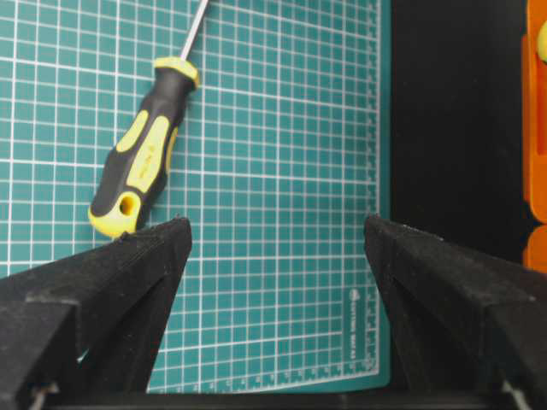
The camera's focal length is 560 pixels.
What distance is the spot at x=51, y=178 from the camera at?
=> 27.5 centimeters.
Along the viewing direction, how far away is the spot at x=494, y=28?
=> 42.8 centimeters.
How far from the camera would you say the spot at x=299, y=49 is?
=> 34.5 centimeters.
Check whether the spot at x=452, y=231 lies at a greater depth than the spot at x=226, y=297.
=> Yes.
